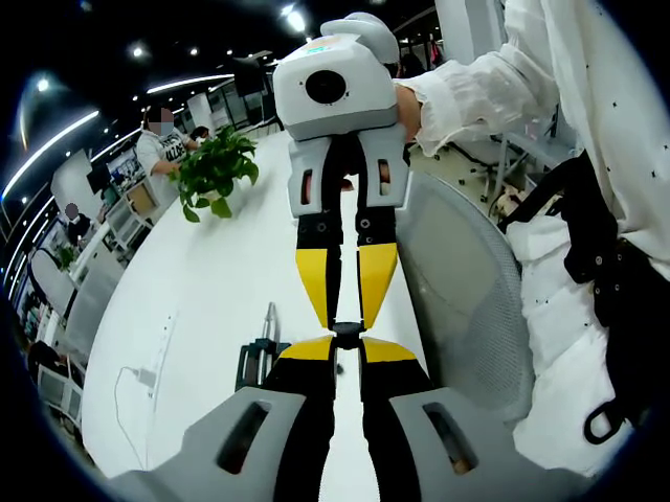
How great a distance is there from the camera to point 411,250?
438mm

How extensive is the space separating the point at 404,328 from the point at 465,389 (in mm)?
149

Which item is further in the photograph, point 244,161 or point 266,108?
point 266,108

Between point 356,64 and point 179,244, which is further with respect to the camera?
point 179,244

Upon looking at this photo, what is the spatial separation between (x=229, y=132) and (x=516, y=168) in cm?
179.7

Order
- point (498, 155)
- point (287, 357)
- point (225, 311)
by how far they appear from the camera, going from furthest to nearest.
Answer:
point (498, 155), point (225, 311), point (287, 357)

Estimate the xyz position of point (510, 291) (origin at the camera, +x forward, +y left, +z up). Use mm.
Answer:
(210, -204, -59)

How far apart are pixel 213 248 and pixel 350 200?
461 millimetres

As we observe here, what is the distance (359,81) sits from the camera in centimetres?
9.6

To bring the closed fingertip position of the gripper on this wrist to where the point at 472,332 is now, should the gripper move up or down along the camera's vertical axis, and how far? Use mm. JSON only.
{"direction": "down", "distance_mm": 70}

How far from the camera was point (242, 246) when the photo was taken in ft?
1.938

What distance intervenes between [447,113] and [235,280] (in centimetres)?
54.3

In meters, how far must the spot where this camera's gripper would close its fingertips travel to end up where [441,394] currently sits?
0.069

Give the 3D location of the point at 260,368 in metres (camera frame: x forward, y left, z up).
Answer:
(0.292, 0.132, -0.199)

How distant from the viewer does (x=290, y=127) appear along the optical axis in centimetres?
12.4

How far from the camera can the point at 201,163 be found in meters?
0.583

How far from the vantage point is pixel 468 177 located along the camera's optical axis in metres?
1.931

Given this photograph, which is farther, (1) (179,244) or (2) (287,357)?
(1) (179,244)

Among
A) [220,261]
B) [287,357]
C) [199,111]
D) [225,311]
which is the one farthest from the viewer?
[199,111]

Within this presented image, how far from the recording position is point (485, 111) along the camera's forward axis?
18.4 cm

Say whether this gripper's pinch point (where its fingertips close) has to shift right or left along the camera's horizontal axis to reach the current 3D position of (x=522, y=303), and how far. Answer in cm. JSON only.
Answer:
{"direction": "right", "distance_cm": 19.2}

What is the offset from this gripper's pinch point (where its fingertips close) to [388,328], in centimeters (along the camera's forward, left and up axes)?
(23.1, -7.3, -8.5)

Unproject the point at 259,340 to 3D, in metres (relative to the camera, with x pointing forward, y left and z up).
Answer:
(0.322, 0.140, -0.161)

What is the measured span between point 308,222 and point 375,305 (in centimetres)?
6.2

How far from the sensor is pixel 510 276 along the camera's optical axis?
0.705ft

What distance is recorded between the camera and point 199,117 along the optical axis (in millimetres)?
4152

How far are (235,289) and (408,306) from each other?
391mm
